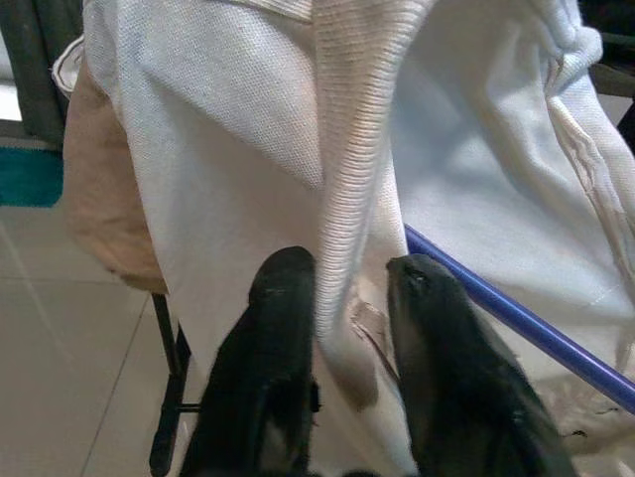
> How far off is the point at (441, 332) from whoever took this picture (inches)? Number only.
3
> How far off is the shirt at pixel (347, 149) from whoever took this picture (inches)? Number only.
3
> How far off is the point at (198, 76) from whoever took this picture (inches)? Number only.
4
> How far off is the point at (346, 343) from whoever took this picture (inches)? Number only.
4
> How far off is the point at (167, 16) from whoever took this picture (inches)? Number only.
4
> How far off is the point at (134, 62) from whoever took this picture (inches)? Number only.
4
